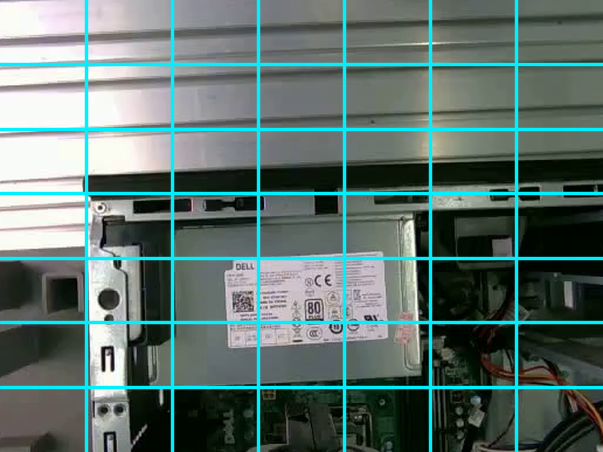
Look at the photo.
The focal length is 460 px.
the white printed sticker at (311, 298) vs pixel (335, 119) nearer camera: The white printed sticker at (311, 298)
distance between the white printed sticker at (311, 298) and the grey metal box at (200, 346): 0.058 meters
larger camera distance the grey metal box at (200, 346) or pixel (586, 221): Pixel (586, 221)
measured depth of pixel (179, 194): 0.211 meters
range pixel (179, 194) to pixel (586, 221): 0.226 meters
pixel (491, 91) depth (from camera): 0.401 meters
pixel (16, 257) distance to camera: 0.360 meters
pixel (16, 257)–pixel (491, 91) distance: 0.417 meters
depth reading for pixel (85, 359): 0.358 meters
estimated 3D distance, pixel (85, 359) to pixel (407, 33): 0.378 meters
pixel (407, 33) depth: 0.398 meters
